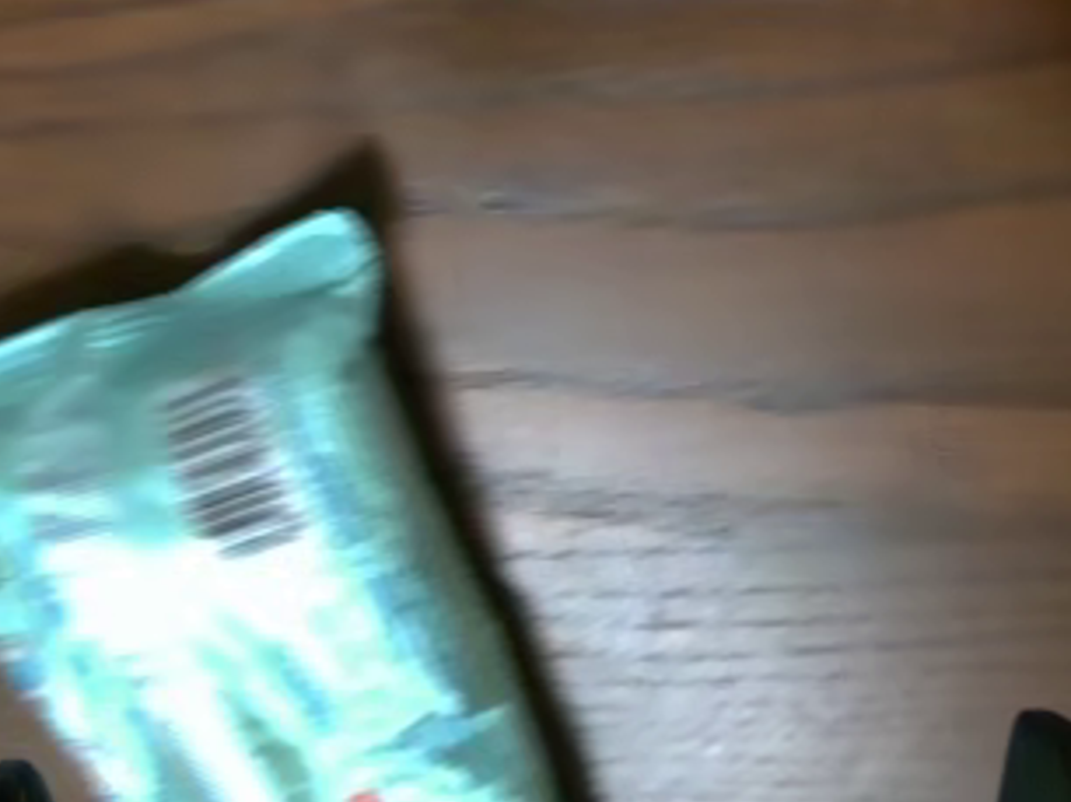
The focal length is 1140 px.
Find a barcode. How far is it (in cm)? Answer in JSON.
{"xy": [236, 506], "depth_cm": 14.8}
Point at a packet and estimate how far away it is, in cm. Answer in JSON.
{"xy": [141, 474], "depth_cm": 14.8}
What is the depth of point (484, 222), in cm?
15.3
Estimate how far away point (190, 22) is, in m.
0.149
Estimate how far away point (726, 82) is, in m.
0.140
